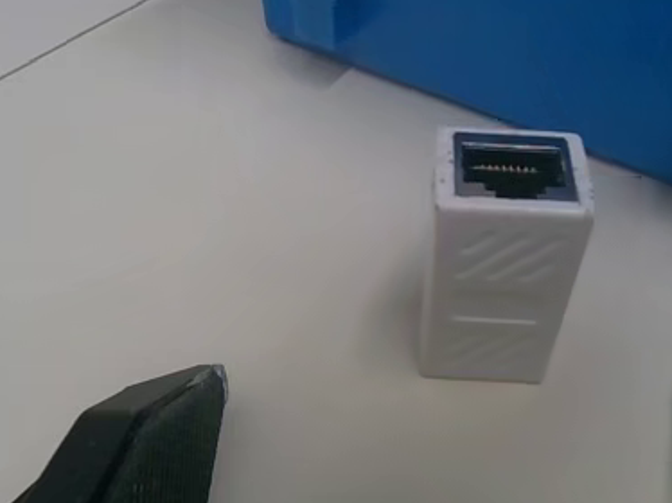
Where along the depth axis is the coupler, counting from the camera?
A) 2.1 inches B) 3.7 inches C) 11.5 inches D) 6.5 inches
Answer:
B
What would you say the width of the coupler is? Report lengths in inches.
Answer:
0.8 inches
